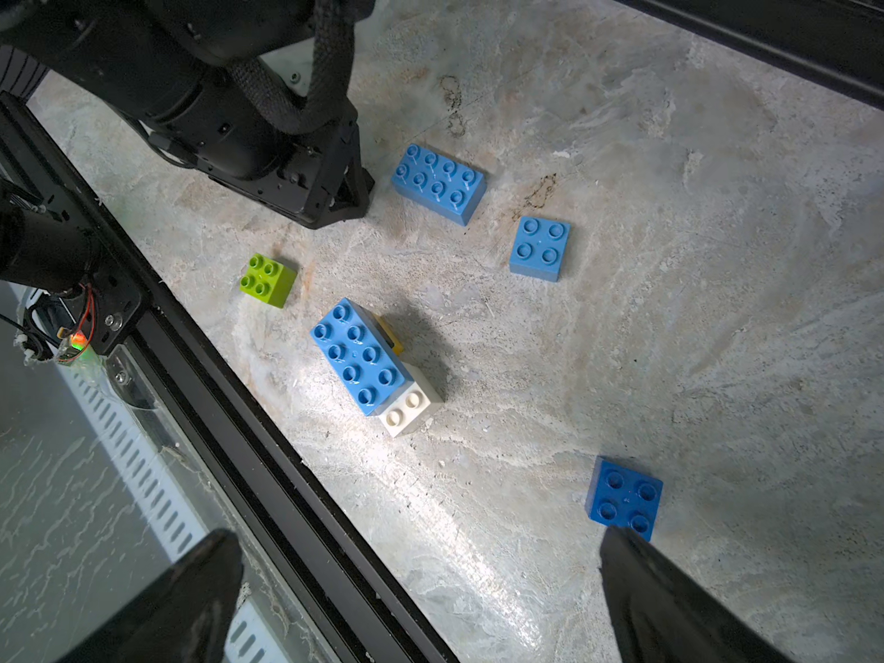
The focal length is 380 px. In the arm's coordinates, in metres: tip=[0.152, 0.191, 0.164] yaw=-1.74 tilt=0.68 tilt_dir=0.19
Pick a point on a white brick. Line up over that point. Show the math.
White brick: pixel (406, 411)
Where the gripper would land: (483, 457)
Gap right in the picture: about -0.041 m
Gap up in the picture: about 0.027 m
Picture right, in the arm's axes = (cos(yaw), sin(yaw)) = (cos(-1.74), sin(-1.74)) = (-0.168, -0.986)
Picture up, in the arm's axes = (-sin(yaw), cos(yaw)) = (0.986, -0.168)
Move = gap right * picture right + gap up * picture up = -0.041 * (-0.168, -0.986) + 0.027 * (0.986, -0.168) = (0.034, 0.036) m
Goal = tip + move = (0.152, 0.191) + (0.034, 0.036) = (0.186, 0.227) m
Length of the move = sqrt(0.034^2 + 0.036^2) = 0.050 m
Lined up to begin with (within 0.02 m)? 0.050 >= 0.02, so no
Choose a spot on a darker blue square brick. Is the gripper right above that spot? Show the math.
Darker blue square brick: pixel (624, 500)
Where the gripper would land: (483, 457)
Gap right in the picture: about 0.079 m
Gap up in the picture: about -0.016 m
Picture right, in the arm's axes = (cos(yaw), sin(yaw)) = (cos(-1.74), sin(-1.74)) = (-0.168, -0.986)
Picture up, in the arm's axes = (-sin(yaw), cos(yaw)) = (0.986, -0.168)
Move = gap right * picture right + gap up * picture up = 0.079 * (-0.168, -0.986) + (-0.016) * (0.986, -0.168) = (-0.029, -0.075) m
Goal = tip + move = (0.152, 0.191) + (-0.029, -0.075) = (0.123, 0.116) m
Length of the move = sqrt((-0.029)^2 + (-0.075)^2) = 0.080 m
Lined up (within 0.02 m)? 0.080 >= 0.02, so no
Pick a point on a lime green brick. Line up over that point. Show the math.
Lime green brick: pixel (268, 279)
Where the gripper would land: (483, 457)
Gap right in the picture: about -0.158 m
Gap up in the picture: about 0.118 m
Picture right, in the arm's axes = (cos(yaw), sin(yaw)) = (cos(-1.74), sin(-1.74)) = (-0.168, -0.986)
Picture up, in the arm's axes = (-sin(yaw), cos(yaw)) = (0.986, -0.168)
Move = gap right * picture right + gap up * picture up = -0.158 * (-0.168, -0.986) + 0.118 * (0.986, -0.168) = (0.143, 0.136) m
Goal = tip + move = (0.152, 0.191) + (0.143, 0.136) = (0.295, 0.327) m
Length of the move = sqrt(0.143^2 + 0.136^2) = 0.197 m
Lined up to begin with (within 0.02 m)? 0.197 >= 0.02, so no
